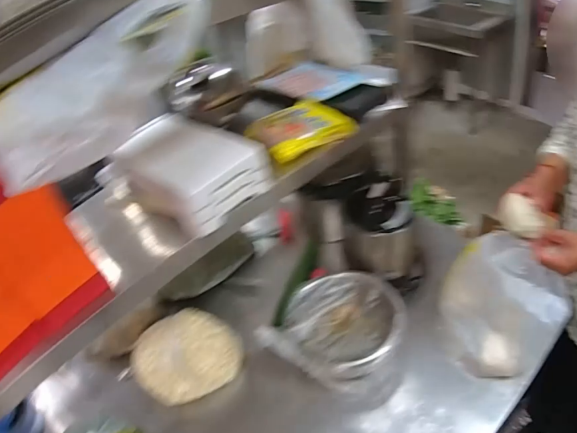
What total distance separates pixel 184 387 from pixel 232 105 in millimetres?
511

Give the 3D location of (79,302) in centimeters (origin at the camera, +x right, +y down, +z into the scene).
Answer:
(-27.4, 10.4, 47.9)

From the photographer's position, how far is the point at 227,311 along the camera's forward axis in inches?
31.44

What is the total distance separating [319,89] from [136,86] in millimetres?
506

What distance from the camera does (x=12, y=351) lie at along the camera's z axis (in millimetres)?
420

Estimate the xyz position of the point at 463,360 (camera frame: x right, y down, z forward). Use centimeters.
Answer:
(30.7, 24.2, 63.4)

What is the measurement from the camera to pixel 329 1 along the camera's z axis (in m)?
0.807

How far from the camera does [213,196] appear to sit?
53.3 centimetres

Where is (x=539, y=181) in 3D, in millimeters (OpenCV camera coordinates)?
(440, -77, 626)

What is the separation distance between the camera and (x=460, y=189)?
205.4 cm

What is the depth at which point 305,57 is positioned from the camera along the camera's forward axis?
0.884 m

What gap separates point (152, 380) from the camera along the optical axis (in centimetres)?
64.3

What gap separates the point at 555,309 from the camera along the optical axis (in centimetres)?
54.1

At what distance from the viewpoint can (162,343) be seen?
665mm

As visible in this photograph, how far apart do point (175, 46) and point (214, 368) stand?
0.523 meters
